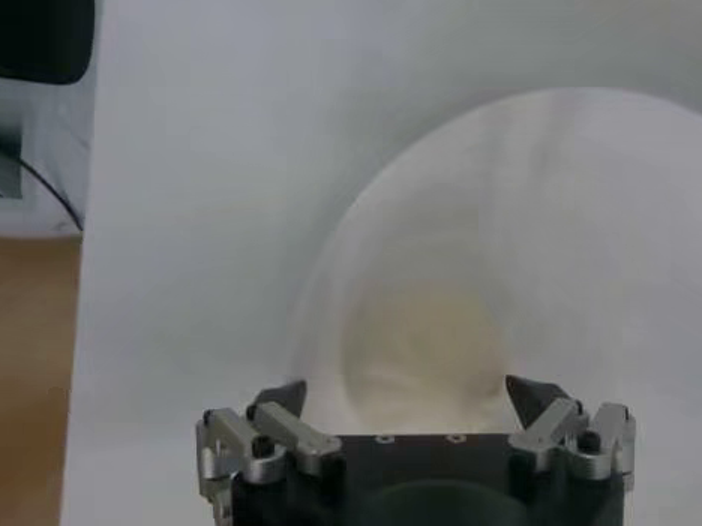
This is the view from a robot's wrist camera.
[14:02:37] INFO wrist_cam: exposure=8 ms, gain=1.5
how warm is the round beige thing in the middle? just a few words can't tell from a photo
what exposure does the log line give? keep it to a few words 8 ms
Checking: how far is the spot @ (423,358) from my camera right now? 9.7 in
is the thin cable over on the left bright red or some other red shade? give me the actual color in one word black
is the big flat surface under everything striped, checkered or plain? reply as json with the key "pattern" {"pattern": "plain"}
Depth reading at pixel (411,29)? 10.3 in
